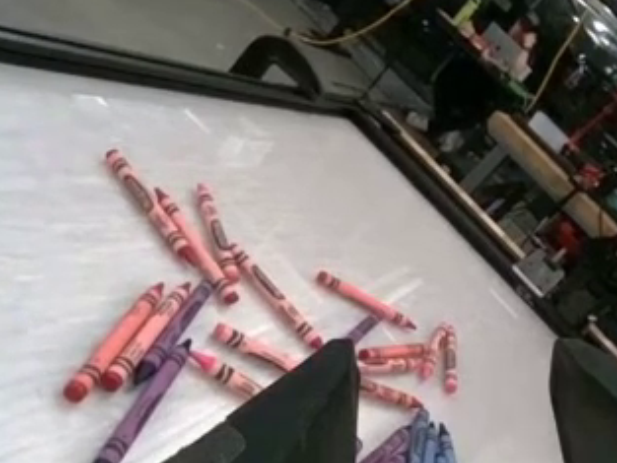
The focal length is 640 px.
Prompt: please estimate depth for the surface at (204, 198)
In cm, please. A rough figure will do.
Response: 43 cm

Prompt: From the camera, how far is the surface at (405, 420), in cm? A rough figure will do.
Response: 38 cm

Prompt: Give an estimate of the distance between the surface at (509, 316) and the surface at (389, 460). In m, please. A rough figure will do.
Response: 0.39 m

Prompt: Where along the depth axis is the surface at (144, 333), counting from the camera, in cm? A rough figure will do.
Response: 30 cm

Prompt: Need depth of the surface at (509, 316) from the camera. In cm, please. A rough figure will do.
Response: 67 cm

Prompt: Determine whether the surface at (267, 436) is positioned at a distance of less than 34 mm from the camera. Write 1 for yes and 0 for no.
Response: 0

